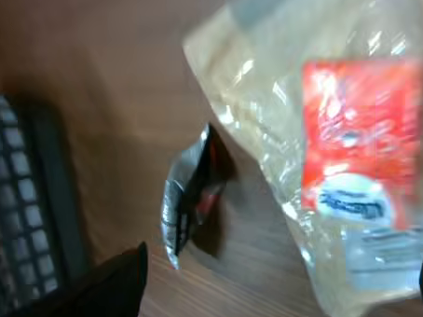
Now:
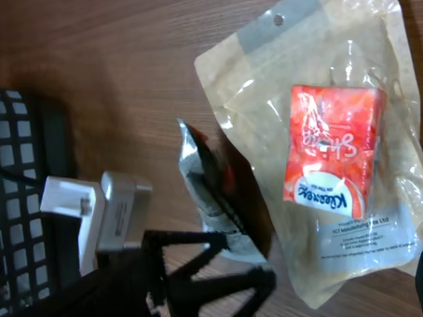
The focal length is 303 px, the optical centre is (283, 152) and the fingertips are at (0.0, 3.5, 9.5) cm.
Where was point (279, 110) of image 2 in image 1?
[289, 96]
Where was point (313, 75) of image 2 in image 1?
[329, 48]
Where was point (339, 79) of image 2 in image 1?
[363, 51]
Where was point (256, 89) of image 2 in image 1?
[258, 71]
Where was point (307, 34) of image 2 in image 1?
out of view
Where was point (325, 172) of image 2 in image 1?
[354, 172]
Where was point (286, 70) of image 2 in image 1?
[294, 45]
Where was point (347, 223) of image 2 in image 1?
[381, 230]
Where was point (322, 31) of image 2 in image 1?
out of view
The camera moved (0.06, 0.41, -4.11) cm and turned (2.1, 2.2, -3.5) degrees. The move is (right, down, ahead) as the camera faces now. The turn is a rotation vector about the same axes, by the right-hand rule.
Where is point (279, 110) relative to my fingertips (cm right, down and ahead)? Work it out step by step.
Match in image 1: (289, 96)
Lens distortion: small
Corrected for the turn = (289, 96) rotated by (-2.1, -2.2, 3.5) degrees = (280, 108)
Parallax in y = 108 - 110 = -2 px, too small to triangulate
Depth ≈ 22.7 cm
Right of the camera = (x - centre x) × depth / focal length = (279 - 283) × 22.7 / 303 = -0.3 cm
Down from the camera = (y - centre y) × depth / focal length = (110 - 152) × 22.7 / 303 = -3.1 cm
Offset = (right, down, depth) - fingertips = (-0.3, -3.1, 22.7) - (0.0, 3.5, 9.5) = (-0.3, -6.6, 13.2) cm
Between the fingers? no
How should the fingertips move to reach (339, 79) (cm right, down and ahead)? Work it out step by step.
Match in image 1: (363, 51)
Lens distortion: small
Corrected for the turn = (363, 51) rotated by (-2.1, -2.2, 3.5) degrees = (355, 69)
Parallax in x = 355 - 339 = 16 px
Pixels from centre = 355 - 283 = 72 px
Depth = (focal length × move right - pixels from centre × move ahead) / parallax = (303 × 0.06 - 72 × (-4.11)) / 16 = (18.18 - (-295.92)) / 16 = 314.1 / 16 = 19.6 cm
Right of the camera = (x - centre x) × depth / focal length = (339 - 283) × 19.6 / 303 = 3.6 cm
Down from the camera = (y - centre y) × depth / focal length = (79 - 152) × 19.6 / 303 = -4.7 cm
Offset = (right, down, depth) - fingertips = (3.6, -4.7, 19.6) - (0.0, 3.5, 9.5) = (3.6, -8.2, 10.1) cm
Between the fingers? no
